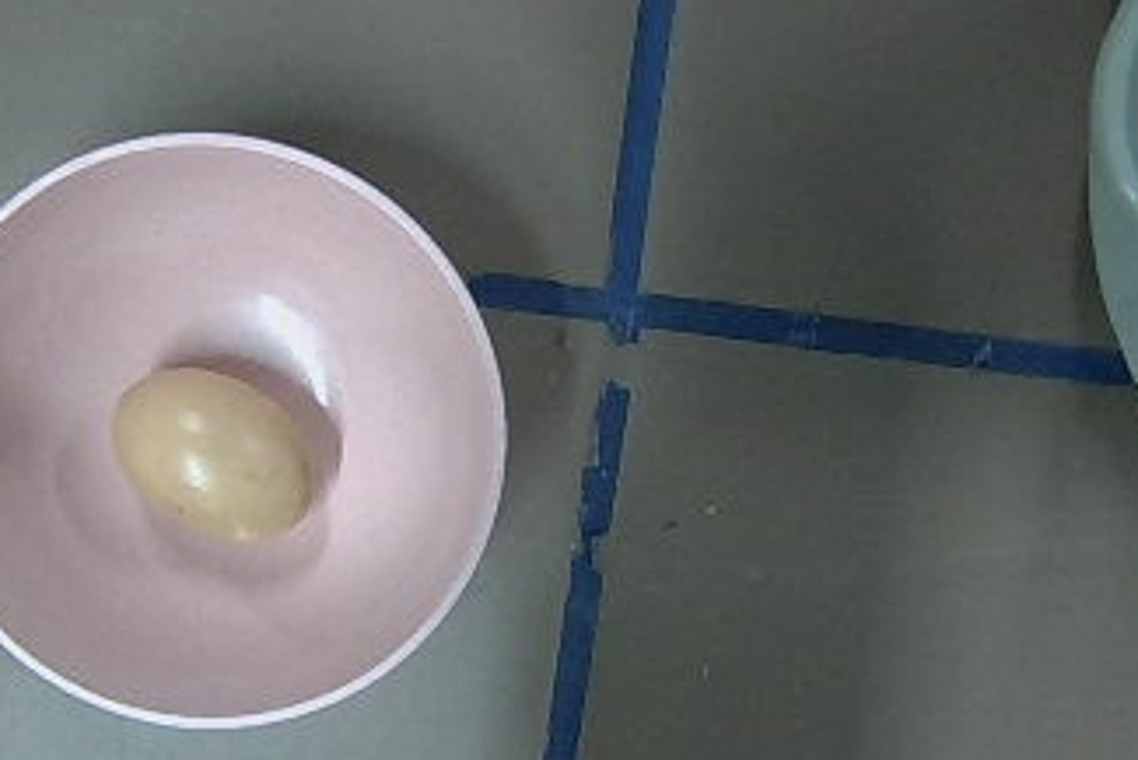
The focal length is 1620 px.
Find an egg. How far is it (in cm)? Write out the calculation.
Location: (204, 446)
Opposite edges: (117, 403), (308, 499)
Size in the image = sqrt((308 - 117)^2 + (499 - 403)^2) = 214 px
Real size ≈ 5.8 cm
Distance = focal length * real size / size in the image = 1620 * 5.8 / 214 = 43.9 cm
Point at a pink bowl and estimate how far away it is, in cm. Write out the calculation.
Location: (236, 253)
Opposite edges: (204, 134), (204, 726)
Size in the image = 726 - 134 = 592 px
Real size ≈ 14.9 cm
Distance = focal length * real size / size in the image = 1620 * 14.9 / 592 = 40.8 cm
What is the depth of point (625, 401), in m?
0.47
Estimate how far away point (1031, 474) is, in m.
0.47
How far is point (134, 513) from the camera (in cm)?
46.7
